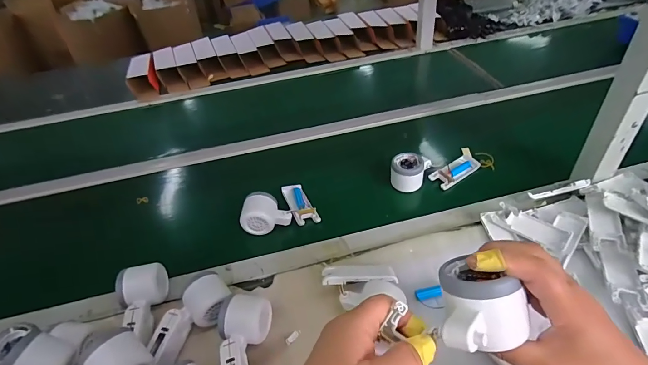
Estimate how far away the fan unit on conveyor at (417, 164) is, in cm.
68.0
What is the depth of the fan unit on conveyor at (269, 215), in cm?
63.5
